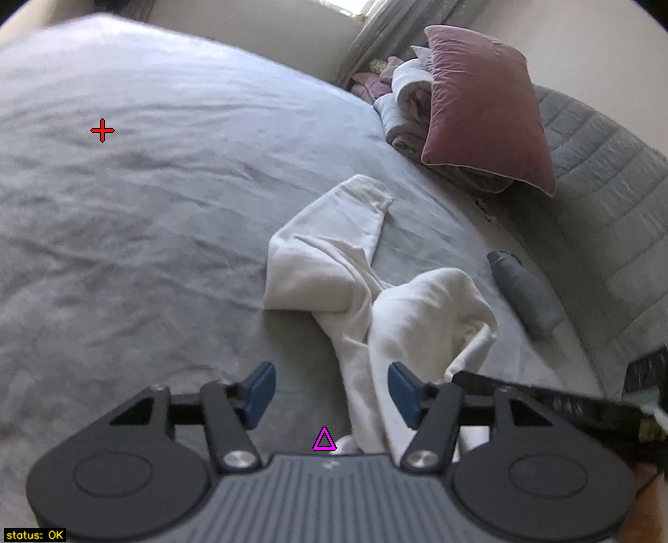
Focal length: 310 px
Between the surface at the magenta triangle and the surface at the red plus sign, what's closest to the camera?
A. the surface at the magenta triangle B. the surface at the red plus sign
A.

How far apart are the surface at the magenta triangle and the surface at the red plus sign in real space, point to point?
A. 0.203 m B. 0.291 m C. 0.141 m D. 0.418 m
D.

